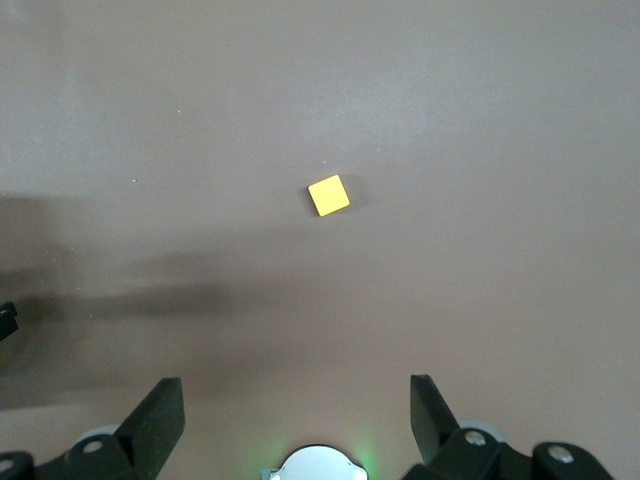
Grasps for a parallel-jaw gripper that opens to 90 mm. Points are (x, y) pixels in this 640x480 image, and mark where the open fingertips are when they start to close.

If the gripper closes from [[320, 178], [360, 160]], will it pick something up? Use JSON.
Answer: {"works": false, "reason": "finger_hits_object"}

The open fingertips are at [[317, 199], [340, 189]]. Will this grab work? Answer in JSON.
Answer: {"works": false, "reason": "too_narrow"}

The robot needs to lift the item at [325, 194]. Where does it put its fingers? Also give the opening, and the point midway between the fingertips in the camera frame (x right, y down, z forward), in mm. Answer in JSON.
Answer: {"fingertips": [[309, 202], [349, 185]], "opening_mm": 71, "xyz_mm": [10, -77, 631]}

